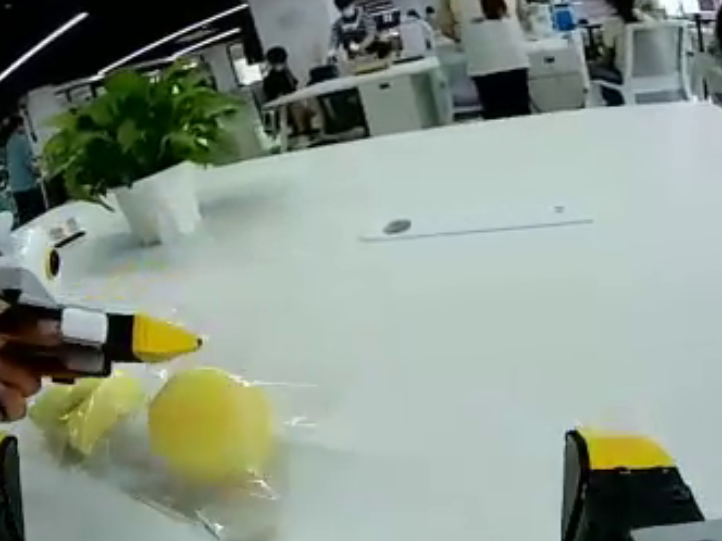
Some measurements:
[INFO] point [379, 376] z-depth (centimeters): 35.3
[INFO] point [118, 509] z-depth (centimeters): 26.3
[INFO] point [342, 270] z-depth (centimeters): 53.0
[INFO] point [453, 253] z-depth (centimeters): 50.2
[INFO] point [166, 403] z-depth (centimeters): 26.9
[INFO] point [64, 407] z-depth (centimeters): 31.8
